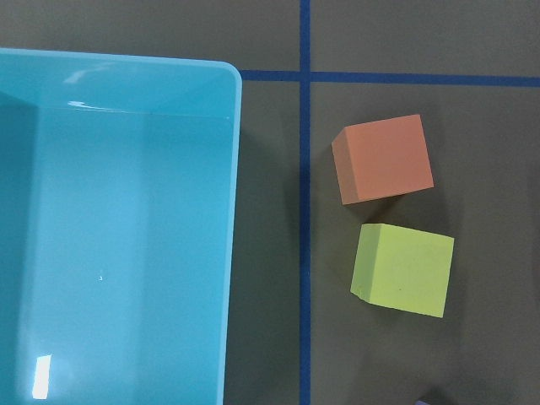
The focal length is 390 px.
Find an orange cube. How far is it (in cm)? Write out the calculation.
Pixel: (381, 159)
Edge pixels: (336, 167), (426, 150)
Size in pixels = sqrt((426 - 336)^2 + (167 - 150)^2) = 92 px
Real size ≈ 7.7 cm
Depth = focal length * real size / size in pixels = 390 * 7.7 / 92 = 32.6 cm
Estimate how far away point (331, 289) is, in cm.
36.3
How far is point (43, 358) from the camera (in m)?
0.345
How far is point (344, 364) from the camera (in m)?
0.361
